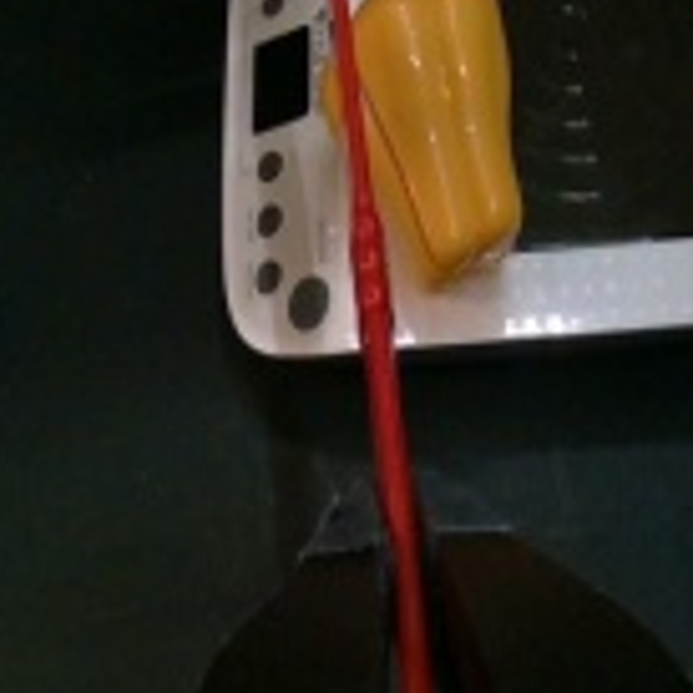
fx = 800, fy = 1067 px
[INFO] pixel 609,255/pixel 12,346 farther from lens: pixel 12,346
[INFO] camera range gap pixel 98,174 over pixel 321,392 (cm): 4
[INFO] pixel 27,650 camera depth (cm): 24
